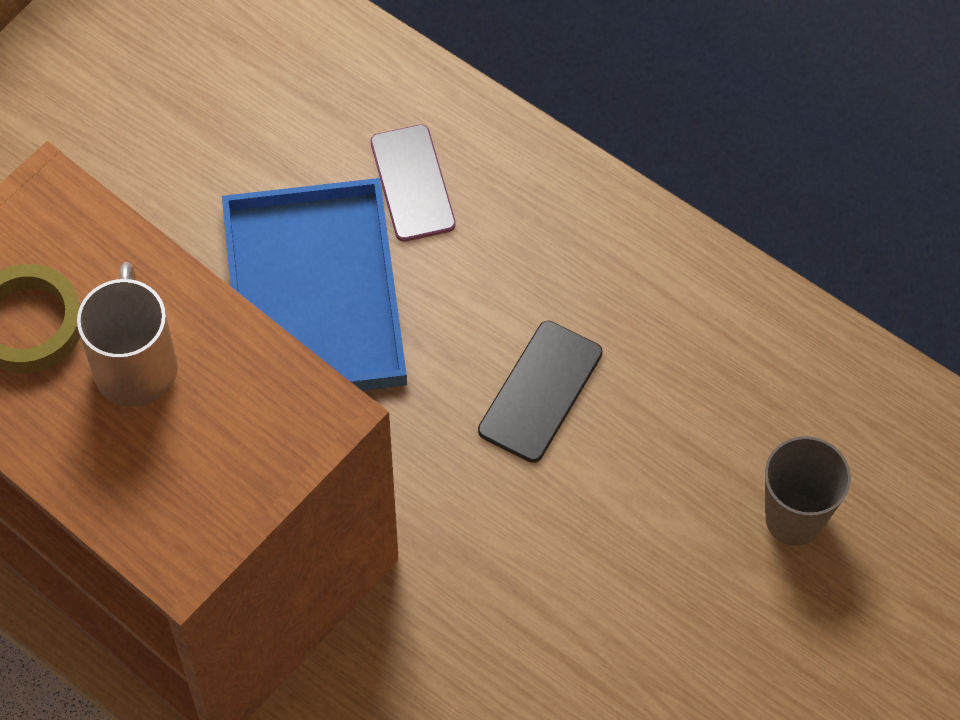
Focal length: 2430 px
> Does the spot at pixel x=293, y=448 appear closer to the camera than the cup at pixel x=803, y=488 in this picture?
Yes.
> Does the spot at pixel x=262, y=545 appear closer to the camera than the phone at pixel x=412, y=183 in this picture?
Yes.
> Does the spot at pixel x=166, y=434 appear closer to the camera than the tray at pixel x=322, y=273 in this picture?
Yes.
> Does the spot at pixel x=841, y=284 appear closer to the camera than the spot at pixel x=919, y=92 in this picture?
No.
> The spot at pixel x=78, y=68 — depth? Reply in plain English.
9.3 feet, roughly.
